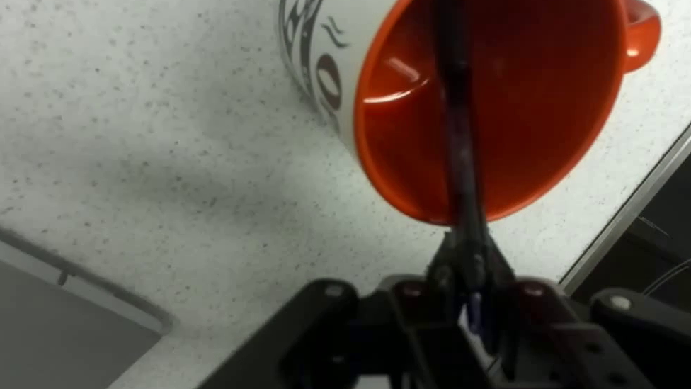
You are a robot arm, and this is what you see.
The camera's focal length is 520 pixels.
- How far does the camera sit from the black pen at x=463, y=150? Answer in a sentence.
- From the lens, the black pen at x=463, y=150 is about 151 mm away.
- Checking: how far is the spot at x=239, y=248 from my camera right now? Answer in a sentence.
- From where the picture was taken, the spot at x=239, y=248 is about 255 mm away.
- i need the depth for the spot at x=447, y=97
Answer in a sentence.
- The distance between the camera and the spot at x=447, y=97 comes out to 157 mm.
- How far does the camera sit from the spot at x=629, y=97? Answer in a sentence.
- The range from the camera to the spot at x=629, y=97 is 285 mm.
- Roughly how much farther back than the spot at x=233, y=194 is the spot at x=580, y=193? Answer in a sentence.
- The spot at x=580, y=193 is farther from the camera than the spot at x=233, y=194 by 73 mm.
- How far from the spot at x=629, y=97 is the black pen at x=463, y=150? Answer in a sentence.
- A straight line from the black pen at x=463, y=150 to the spot at x=629, y=97 would be 187 mm long.
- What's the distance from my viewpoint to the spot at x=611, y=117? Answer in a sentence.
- The depth of the spot at x=611, y=117 is 289 mm.
